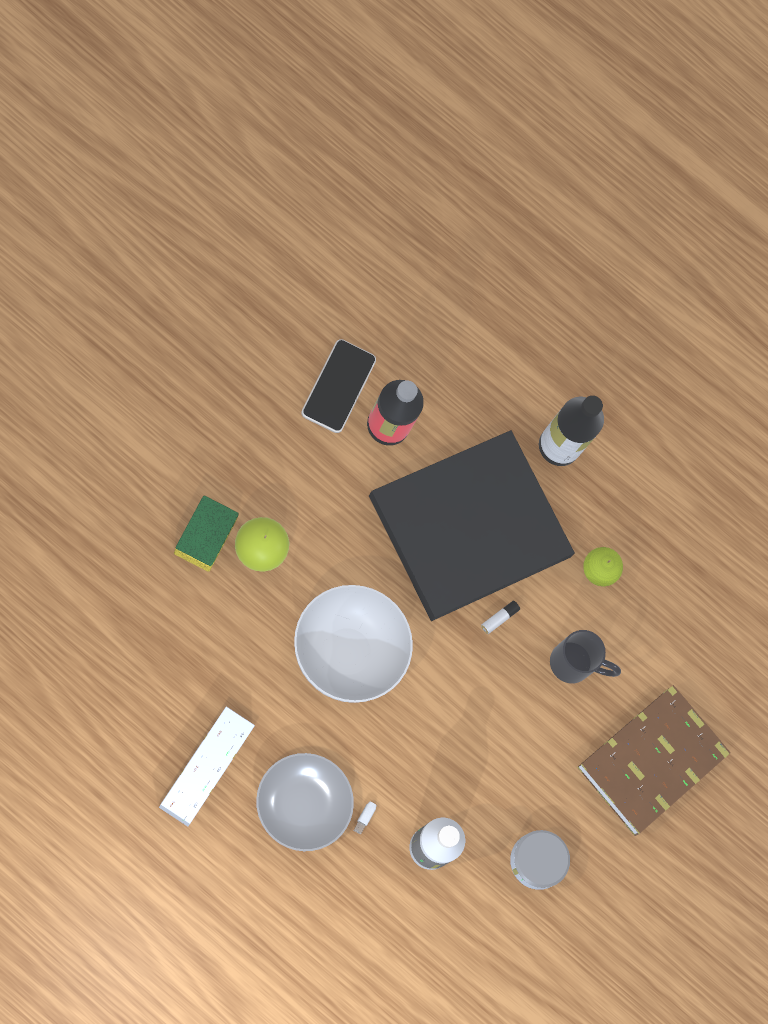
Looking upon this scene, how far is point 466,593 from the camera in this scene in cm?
318.4

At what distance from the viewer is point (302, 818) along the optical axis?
3.074m

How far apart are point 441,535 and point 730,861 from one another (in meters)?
0.663

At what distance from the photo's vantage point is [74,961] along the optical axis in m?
2.966

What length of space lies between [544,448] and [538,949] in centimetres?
77.2

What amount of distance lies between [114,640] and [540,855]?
0.708 metres

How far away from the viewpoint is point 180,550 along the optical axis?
3.118 metres

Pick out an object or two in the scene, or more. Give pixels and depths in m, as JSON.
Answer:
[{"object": "bowl", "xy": [353, 643], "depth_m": 3.159}]

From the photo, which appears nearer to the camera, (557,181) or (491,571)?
(491,571)

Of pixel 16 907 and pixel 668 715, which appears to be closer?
pixel 16 907

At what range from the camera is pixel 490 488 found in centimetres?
323.7

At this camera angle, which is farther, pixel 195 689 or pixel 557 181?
pixel 557 181

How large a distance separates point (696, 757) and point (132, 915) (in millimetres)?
883

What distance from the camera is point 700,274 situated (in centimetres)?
343.5

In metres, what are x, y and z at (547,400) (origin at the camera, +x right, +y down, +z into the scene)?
(0.261, -0.178, 3.327)

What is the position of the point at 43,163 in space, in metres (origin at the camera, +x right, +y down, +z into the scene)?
(-0.538, -0.550, 3.291)

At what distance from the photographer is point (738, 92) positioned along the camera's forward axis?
139.47 inches

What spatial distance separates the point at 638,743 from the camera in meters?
3.171
